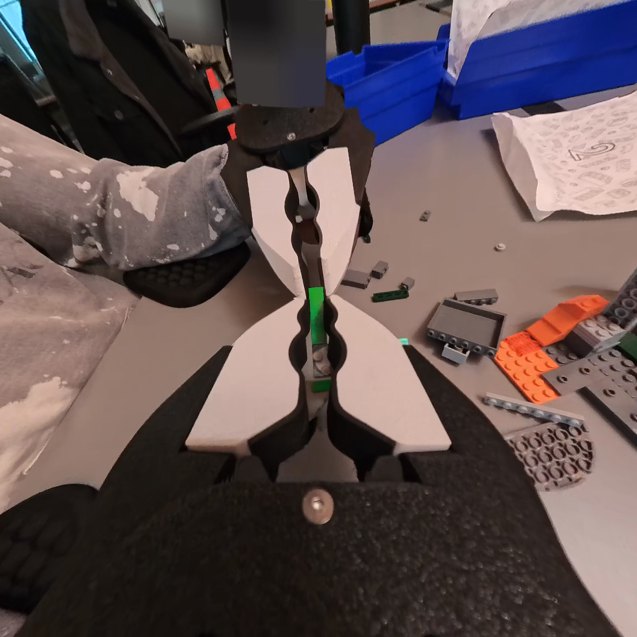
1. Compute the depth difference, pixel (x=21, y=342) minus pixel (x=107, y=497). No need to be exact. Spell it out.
Seven inches
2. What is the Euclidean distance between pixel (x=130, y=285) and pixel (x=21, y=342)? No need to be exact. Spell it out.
Five inches
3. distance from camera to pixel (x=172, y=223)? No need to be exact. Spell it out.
Twelve inches
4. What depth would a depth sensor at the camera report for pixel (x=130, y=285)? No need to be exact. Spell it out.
Thirteen inches
